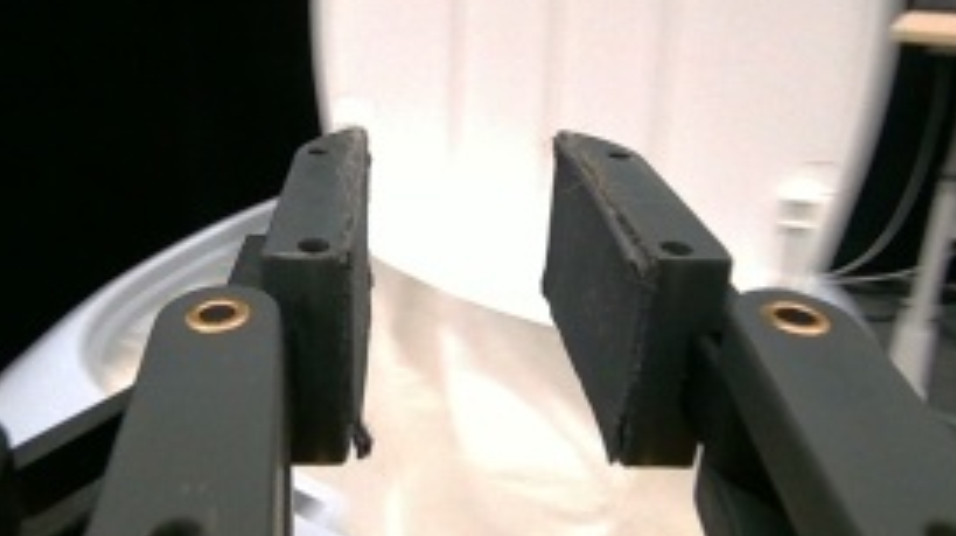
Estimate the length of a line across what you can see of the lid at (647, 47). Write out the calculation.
Real span ~ 17.2 cm
Edge pixels: (320, 77), (888, 26)
Apparent span = sqrt((888 - 320)**2 + (77 - 26)**2) = 570 px
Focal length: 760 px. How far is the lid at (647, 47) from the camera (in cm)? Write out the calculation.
Depth = focal length * real span / apparent span = 760 * 17.2 / 570 = 22.9 cm
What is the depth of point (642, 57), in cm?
21.1
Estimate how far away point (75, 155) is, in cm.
116.5
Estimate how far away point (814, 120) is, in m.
0.188
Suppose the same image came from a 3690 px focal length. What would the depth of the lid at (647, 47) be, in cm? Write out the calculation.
Depth = focal length * real span / apparent span = 3690 * 17.2 / 570 = 111.3 cm
